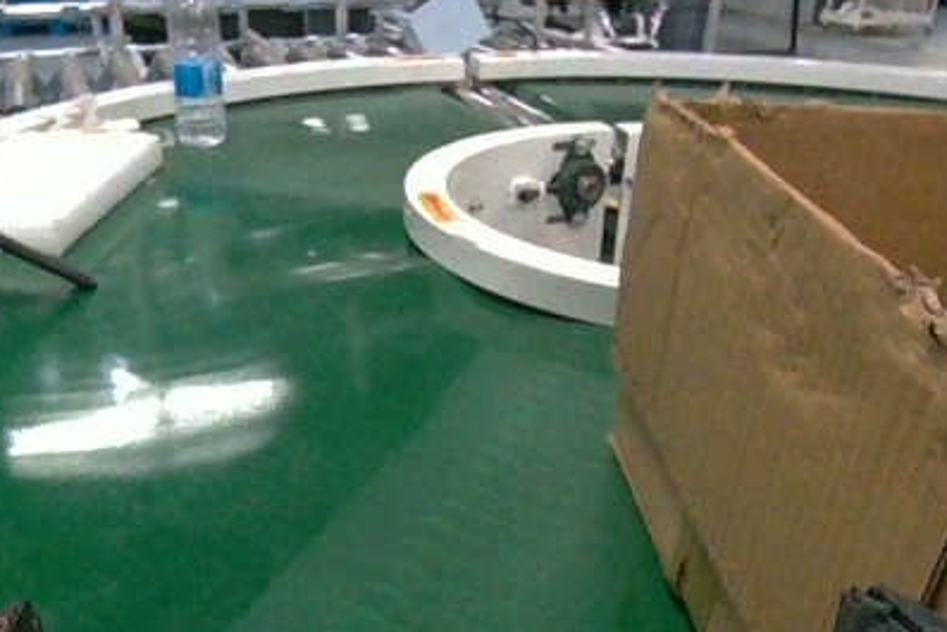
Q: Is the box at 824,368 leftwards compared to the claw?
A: no
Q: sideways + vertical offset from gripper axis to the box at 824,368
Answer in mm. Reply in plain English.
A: Go 131 mm right and 66 mm down.
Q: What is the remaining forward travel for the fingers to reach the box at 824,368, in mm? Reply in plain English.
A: 182 mm more.
